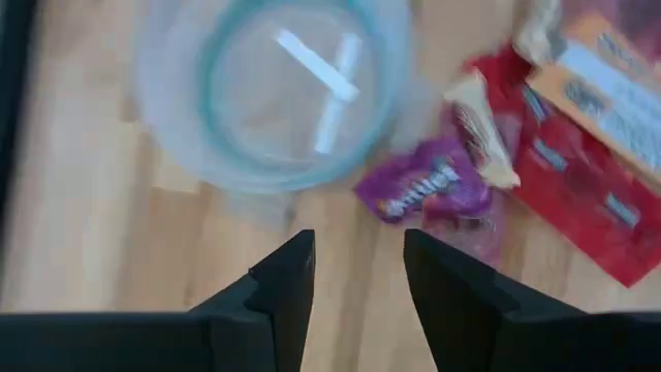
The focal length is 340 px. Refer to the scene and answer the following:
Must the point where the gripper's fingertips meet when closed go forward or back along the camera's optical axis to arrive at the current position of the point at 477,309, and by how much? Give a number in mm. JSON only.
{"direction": "back", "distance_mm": 45}

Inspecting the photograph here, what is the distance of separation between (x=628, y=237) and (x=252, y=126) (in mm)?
284

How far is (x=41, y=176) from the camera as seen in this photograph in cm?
30.2

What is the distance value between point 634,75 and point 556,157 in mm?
72

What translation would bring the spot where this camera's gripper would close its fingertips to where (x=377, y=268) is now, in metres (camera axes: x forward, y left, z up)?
(0.143, -0.024, -0.042)

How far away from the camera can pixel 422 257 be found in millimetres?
89

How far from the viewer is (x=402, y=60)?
0.251 m

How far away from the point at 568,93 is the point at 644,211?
93 millimetres

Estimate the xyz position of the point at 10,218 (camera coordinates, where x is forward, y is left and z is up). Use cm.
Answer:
(30.3, 29.5, -2.8)

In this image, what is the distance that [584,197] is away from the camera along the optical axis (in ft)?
0.748

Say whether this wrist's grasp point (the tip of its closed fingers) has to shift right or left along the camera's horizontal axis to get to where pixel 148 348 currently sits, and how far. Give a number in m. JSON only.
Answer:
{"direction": "left", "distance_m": 0.030}

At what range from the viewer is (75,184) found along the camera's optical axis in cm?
29.7

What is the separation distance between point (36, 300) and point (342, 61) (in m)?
0.335

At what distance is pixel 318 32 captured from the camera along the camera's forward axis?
262 mm

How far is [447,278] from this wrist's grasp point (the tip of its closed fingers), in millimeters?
37

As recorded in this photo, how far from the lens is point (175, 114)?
0.284 metres

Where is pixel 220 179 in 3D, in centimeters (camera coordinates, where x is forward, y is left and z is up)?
(27.8, 9.3, 0.7)

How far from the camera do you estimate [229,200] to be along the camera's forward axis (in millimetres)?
275

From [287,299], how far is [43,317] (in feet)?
0.130

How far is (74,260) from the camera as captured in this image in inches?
11.42

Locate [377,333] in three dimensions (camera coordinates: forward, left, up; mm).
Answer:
(248, -33, -108)

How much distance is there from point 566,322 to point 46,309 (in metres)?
0.383
